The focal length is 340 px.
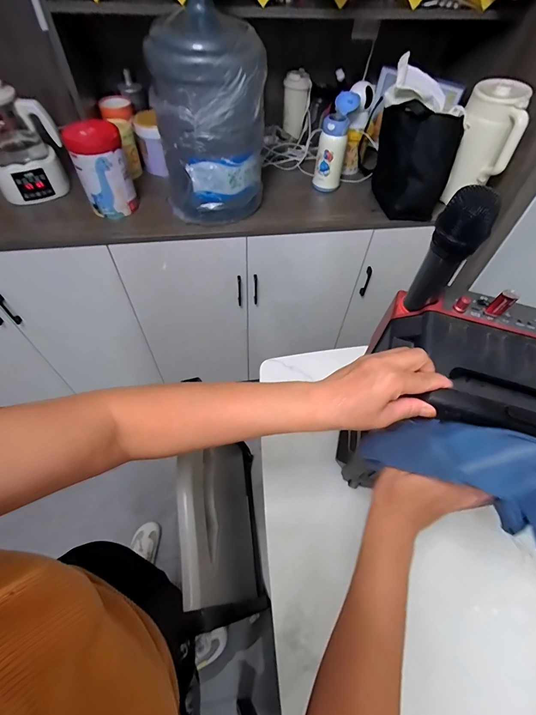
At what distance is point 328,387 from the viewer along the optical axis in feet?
1.11

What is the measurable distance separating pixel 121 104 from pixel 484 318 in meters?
1.23

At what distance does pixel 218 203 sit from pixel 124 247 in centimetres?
28.2

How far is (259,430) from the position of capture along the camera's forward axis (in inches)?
13.12

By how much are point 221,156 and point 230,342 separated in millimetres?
641

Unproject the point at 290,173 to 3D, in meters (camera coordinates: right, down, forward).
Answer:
(0.075, -0.600, 1.105)

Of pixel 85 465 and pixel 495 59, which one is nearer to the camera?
pixel 85 465

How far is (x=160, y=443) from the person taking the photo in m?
0.32

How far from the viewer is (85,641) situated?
0.25 meters

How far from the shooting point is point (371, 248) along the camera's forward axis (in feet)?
3.48

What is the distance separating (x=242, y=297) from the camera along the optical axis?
1146 millimetres

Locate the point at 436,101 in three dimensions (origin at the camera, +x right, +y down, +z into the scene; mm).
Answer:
(413, -625, 829)

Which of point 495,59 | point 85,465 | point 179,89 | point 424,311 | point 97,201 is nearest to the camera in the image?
point 85,465

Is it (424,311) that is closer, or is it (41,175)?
(424,311)

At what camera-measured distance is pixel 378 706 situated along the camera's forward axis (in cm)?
28.6

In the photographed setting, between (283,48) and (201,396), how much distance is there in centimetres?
131.5

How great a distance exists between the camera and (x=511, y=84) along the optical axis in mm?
840

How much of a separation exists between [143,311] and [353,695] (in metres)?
1.11

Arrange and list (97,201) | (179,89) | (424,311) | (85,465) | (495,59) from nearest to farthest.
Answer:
(85,465)
(424,311)
(179,89)
(97,201)
(495,59)

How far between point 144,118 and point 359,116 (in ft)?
2.13

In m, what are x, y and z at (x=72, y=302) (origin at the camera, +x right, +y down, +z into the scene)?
(-0.618, -0.173, 1.071)

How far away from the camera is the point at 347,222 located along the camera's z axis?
1008mm
